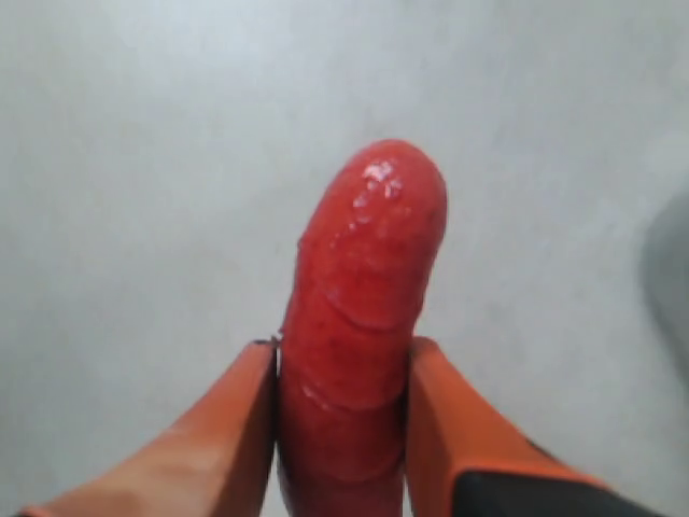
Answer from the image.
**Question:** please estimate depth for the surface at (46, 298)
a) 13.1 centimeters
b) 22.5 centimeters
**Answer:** b) 22.5 centimeters

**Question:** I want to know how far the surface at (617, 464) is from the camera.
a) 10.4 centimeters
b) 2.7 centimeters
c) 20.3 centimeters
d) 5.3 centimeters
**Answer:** c) 20.3 centimeters

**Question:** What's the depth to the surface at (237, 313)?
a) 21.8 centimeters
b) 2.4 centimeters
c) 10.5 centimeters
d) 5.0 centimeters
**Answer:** a) 21.8 centimeters

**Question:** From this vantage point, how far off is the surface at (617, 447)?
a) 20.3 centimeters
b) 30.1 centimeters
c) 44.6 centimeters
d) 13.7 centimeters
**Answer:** a) 20.3 centimeters

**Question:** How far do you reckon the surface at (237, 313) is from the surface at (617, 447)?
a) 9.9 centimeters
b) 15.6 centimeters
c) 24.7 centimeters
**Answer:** b) 15.6 centimeters

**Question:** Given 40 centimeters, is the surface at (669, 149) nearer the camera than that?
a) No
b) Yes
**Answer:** b) Yes

